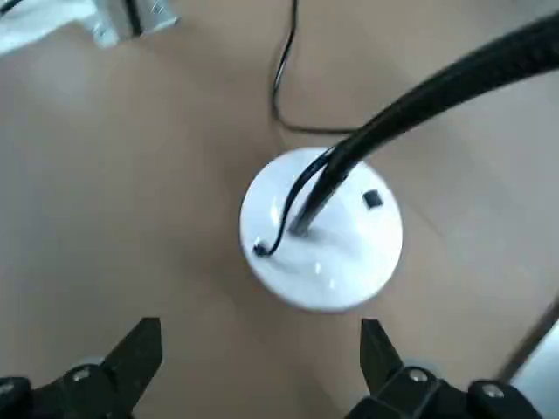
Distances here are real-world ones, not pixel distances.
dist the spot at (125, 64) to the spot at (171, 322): 24cm.
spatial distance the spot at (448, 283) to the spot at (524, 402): 23cm.
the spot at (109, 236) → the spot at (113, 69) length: 16cm.
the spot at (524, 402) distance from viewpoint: 9cm.
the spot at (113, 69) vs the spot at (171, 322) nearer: The spot at (171, 322).
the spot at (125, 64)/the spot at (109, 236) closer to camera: The spot at (109, 236).
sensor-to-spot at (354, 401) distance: 25cm.
